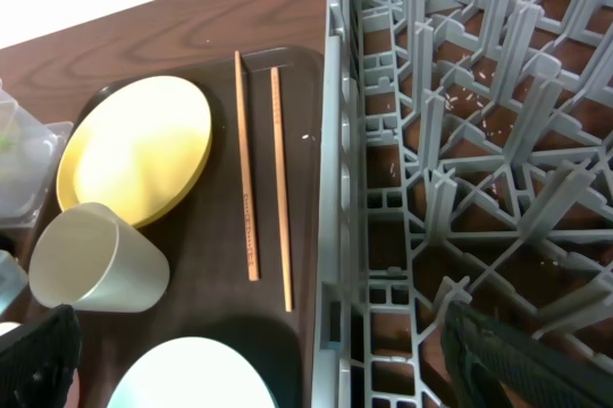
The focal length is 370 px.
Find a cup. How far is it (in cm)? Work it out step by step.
Location: (86, 277)
Endpoints: (33, 254), (166, 259)
Size in pixels = √((166 − 33)² + (259 − 254)²) = 133 px
Physical size ≈ 9.7 cm
Depth = focal length × physical size ÷ size in pixels = 370 × 9.7 ÷ 133 = 27.0 cm
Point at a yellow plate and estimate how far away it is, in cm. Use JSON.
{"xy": [136, 152], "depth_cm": 39.5}
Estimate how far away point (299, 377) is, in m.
0.243
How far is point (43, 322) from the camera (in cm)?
8.2
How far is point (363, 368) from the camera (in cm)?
22.3
